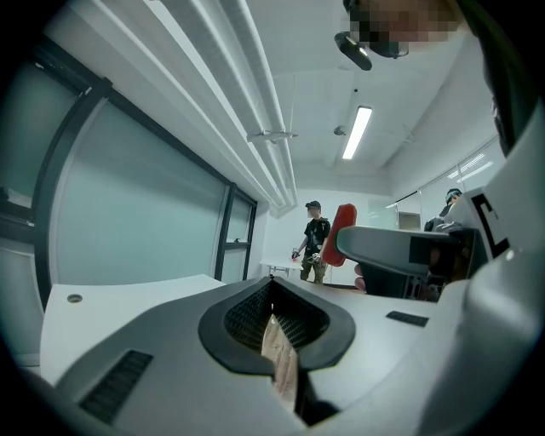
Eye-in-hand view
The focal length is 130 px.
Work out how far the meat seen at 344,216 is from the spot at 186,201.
1.34 m

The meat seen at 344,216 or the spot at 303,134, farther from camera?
It would be the spot at 303,134.

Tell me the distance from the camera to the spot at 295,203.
The depth is 3.21 m.

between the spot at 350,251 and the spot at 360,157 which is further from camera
The spot at 360,157, it's more distant.

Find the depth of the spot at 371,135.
2.03 m from the camera.

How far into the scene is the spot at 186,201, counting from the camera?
1.10 m or so.

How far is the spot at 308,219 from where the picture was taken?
Somewhere near 3.20 m.

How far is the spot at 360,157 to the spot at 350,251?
The distance is about 3.90 m.

